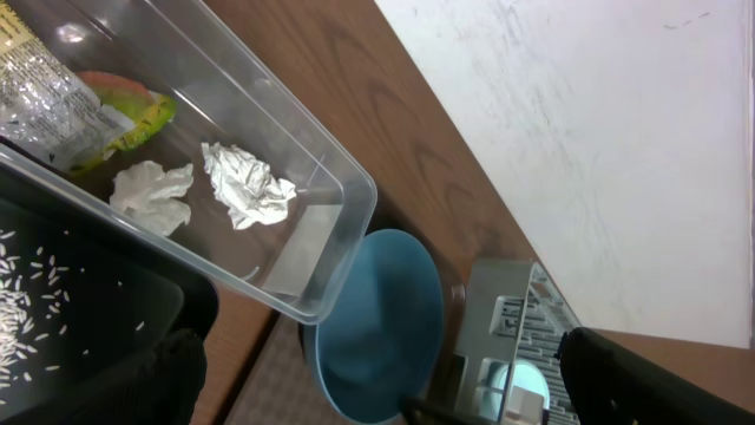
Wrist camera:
How far ahead, along the approach direction, is the pale-blue bowl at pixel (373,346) from the gripper fingers?
Approximately 10.6 inches
My fingers vs the pale-blue bowl: how far apart, left to right?
Left 0.3 inches
